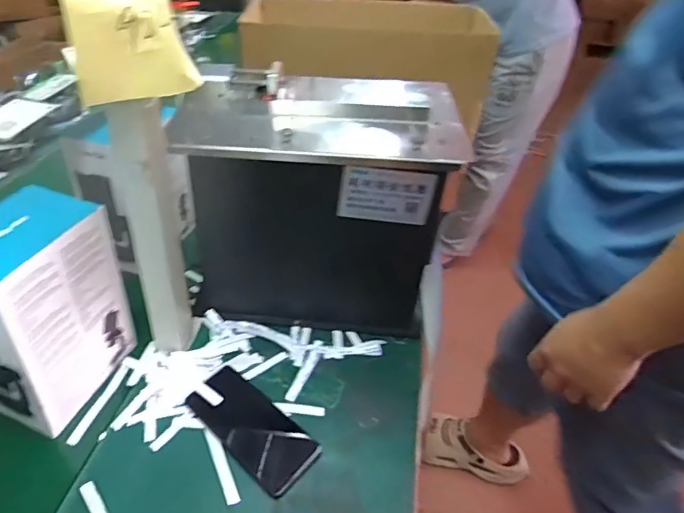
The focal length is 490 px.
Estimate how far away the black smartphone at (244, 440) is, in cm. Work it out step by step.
Edges: (204, 382), (300, 478)
Physical span parallel to the image plane ~ 15.7 cm
Span in the image = sqrt((300 - 204)**2 + (478 - 382)**2) = 136 px
Depth = focal length * physical span / span in the image = 490 * 15.7 / 136 = 56.6 cm
